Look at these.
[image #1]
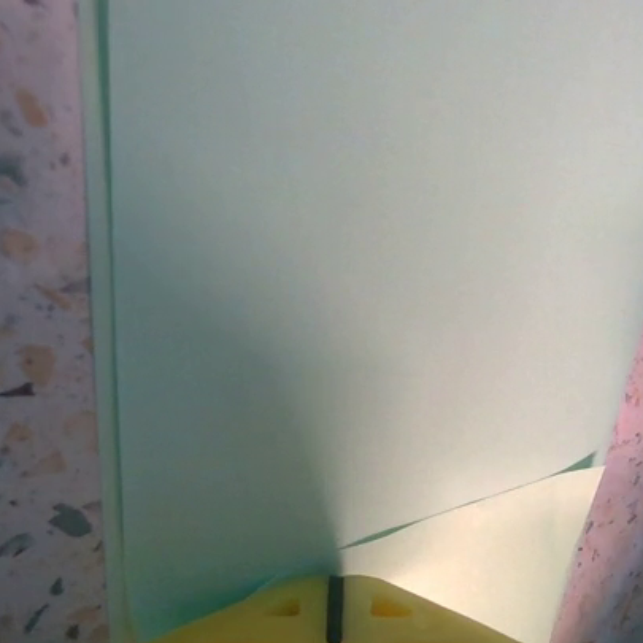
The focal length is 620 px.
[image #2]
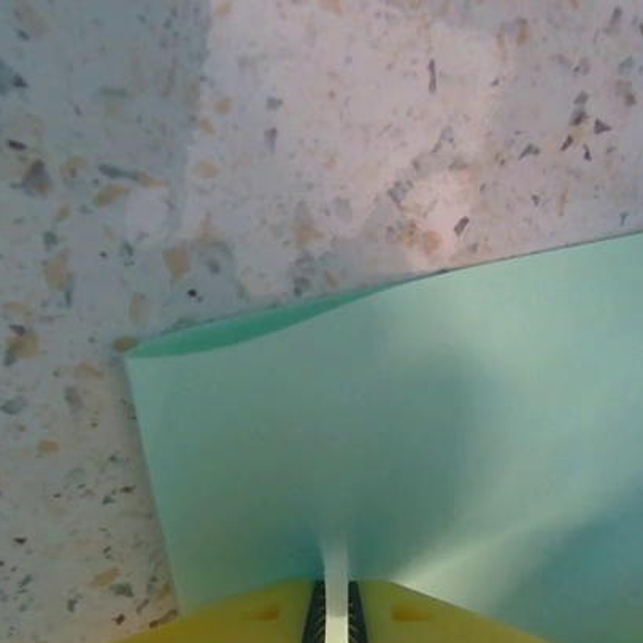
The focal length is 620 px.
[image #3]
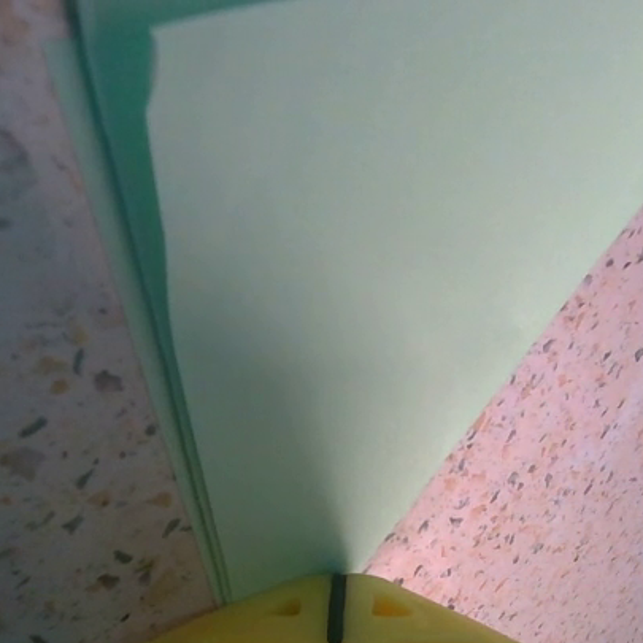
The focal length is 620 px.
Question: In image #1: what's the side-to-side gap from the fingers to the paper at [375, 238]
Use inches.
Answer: 0.2 right

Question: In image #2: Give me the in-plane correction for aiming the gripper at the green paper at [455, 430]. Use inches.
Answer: 0.7 right / 1.0 up

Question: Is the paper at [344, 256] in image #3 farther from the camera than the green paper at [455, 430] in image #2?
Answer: No.

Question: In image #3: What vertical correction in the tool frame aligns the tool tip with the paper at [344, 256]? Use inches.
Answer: 2.1 up

